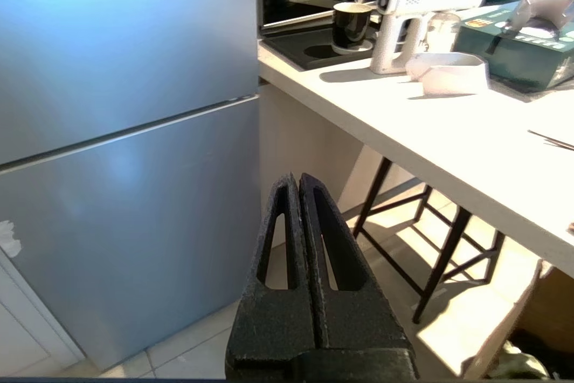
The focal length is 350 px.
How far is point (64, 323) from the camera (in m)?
0.927
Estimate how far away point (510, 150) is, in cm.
56.4
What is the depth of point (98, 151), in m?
0.713
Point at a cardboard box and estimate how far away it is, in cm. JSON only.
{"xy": [537, 60], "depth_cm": 68.6}
